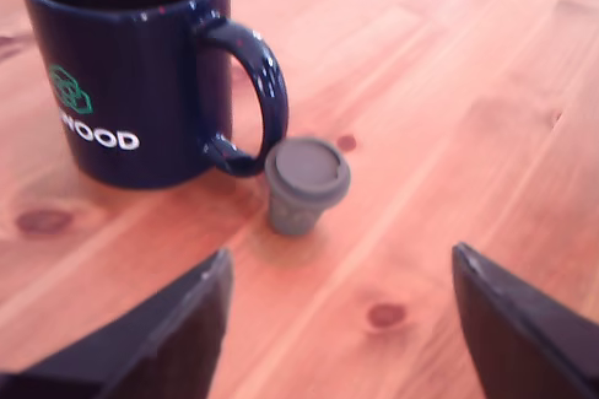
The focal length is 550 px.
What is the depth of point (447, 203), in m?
0.274
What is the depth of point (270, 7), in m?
0.394
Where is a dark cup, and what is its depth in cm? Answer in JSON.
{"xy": [131, 63], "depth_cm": 21.2}
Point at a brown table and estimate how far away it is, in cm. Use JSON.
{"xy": [511, 124], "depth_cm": 32.4}
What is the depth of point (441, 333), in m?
0.223
